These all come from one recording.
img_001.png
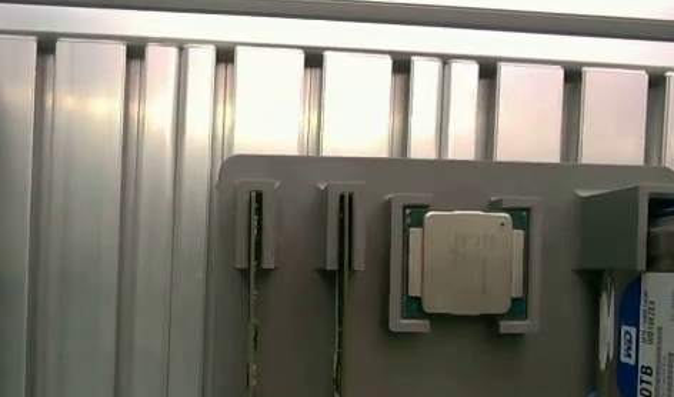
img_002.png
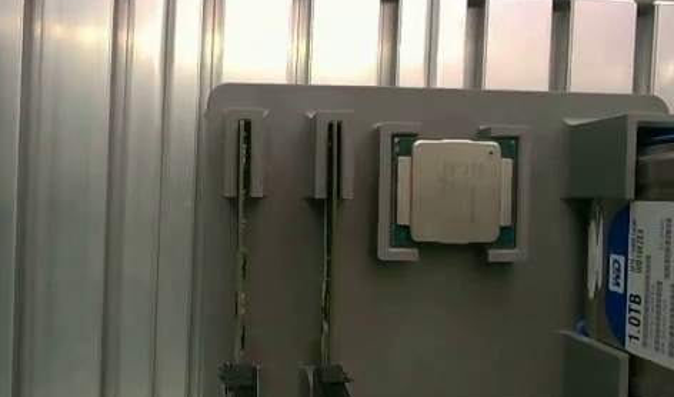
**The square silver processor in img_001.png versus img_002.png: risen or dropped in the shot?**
Dropped

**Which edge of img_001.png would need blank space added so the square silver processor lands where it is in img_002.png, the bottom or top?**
Bottom

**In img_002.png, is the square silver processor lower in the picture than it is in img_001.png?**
No

